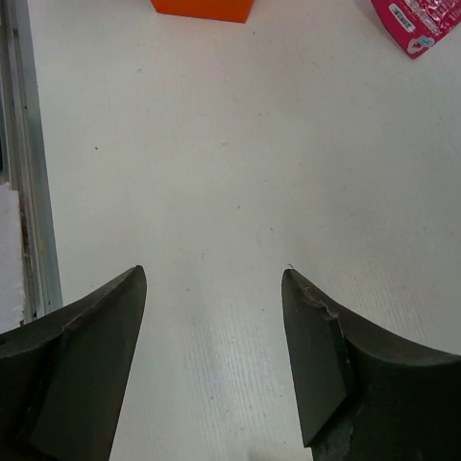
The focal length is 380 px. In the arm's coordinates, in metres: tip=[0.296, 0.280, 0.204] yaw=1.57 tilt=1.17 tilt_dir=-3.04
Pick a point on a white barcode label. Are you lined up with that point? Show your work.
White barcode label: at (398, 13)
Where the gripper would land if lowered straight down: (273, 312)
Error right in the picture ≈ 0.124 m
Error up in the picture ≈ 0.265 m
Picture right, in the arm's axes = (cos(yaw), sin(yaw)) = (cos(1.57), sin(1.57)) = (0.001, 1.000)
Picture up, in the arm's axes = (-sin(yaw), cos(yaw)) = (-1.000, 0.001)
Move = error right × picture right + error up × picture up = 0.124 × (0.001, 1.000) + 0.265 × (-1.000, 0.001) = (-0.265, 0.124) m
Goal = tip + move = (0.296, 0.280) + (-0.265, 0.124) = (0.031, 0.404) m
Distance to move = √((-0.265)² + 0.124²) = 0.293 m
Lined up (within 0.02 m)? 0.293 ≥ 0.02, so no
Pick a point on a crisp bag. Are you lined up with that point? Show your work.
Crisp bag: at (417, 23)
Where the gripper would land if lowered straight down: (273, 312)
Error right in the picture ≈ 0.140 m
Error up in the picture ≈ 0.254 m
Picture right, in the arm's axes = (cos(yaw), sin(yaw)) = (cos(1.57), sin(1.57)) = (0.001, 1.000)
Picture up, in the arm's axes = (-sin(yaw), cos(yaw)) = (-1.000, 0.001)
Move = error right × picture right + error up × picture up = 0.140 × (0.001, 1.000) + 0.254 × (-1.000, 0.001) = (-0.254, 0.140) m
Goal = tip + move = (0.296, 0.280) + (-0.254, 0.140) = (0.042, 0.420) m
Distance to move = √((-0.254)² + 0.140²) = 0.290 m
Lined up (within 0.02 m)? 0.290 ≥ 0.02, so no
